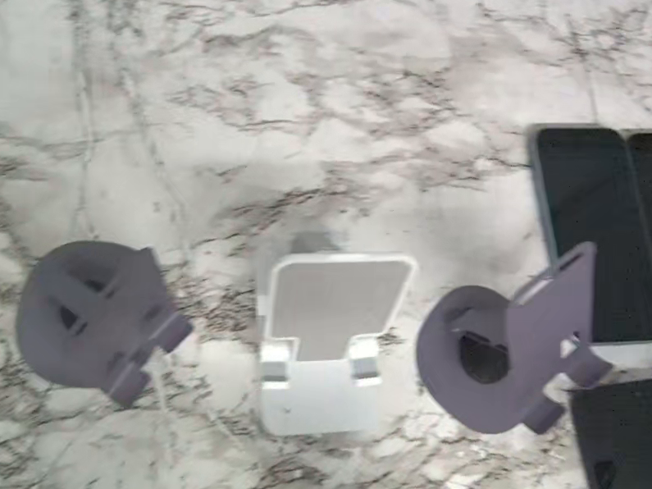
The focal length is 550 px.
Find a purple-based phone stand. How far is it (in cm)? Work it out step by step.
Pixel: (476, 346)
Opposite edges: (425, 387), (591, 327)
Size in pixels = sqrt((591 - 425)^2 + (387 - 327)^2) = 177 px
True size ≈ 10.4 cm
Depth = focal length * true size / size in pixels = 550 * 10.4 / 177 = 32.3 cm
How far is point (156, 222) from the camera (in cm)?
34.9
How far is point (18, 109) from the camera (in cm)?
36.1
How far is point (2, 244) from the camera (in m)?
0.33
